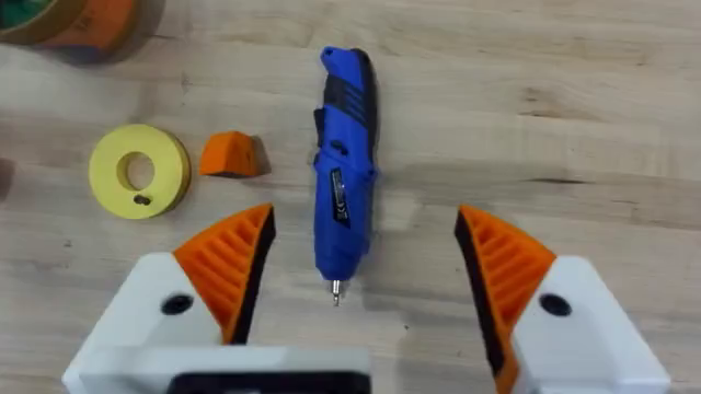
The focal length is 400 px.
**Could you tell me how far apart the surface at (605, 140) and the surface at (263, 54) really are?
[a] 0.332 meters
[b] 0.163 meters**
[a] 0.332 meters

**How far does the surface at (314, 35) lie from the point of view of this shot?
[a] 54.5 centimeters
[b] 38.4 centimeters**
[b] 38.4 centimeters

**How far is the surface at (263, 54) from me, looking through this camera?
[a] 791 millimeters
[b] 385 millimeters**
[b] 385 millimeters

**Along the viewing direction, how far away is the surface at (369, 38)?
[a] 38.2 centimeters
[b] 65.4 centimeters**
[a] 38.2 centimeters

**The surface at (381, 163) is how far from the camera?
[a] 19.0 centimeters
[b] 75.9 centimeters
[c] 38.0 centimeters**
[c] 38.0 centimeters

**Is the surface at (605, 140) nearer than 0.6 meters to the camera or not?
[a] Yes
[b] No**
[a] Yes

